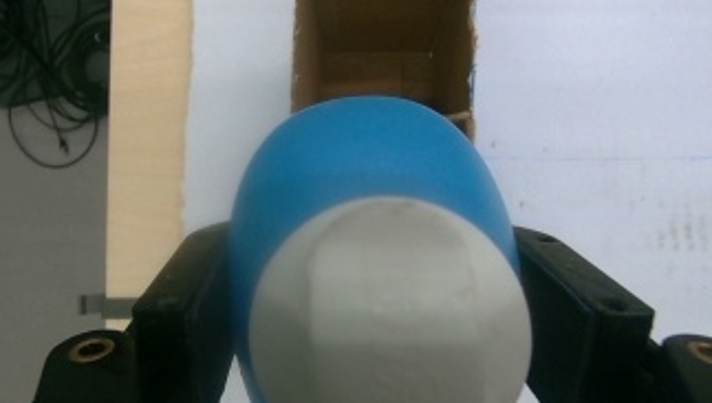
Say whether the pale grey cap at pixel (391,329) is located less than 5 inches from the camera that shot this. Reply YES or NO. YES
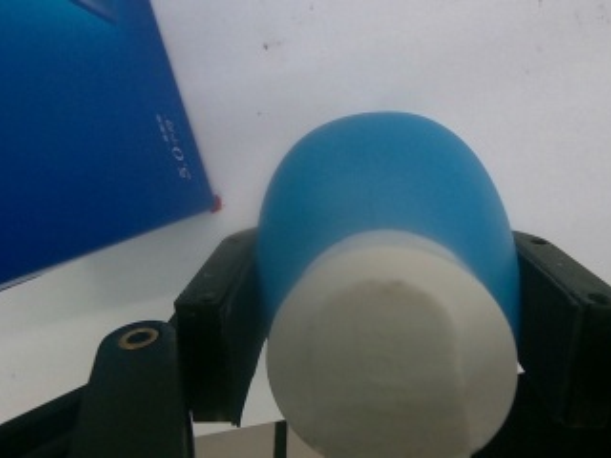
Say whether the spot at pixel (531,123) is located less than 6 inches from the camera that shot this. Reply YES or NO. NO
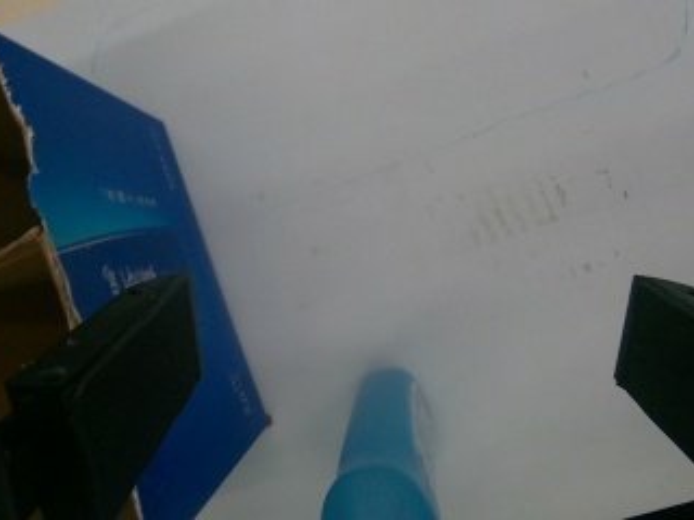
Say whether the light blue bottle at pixel (384,456) is located less than 4 inches from the camera that shot this. Reply YES or NO. NO
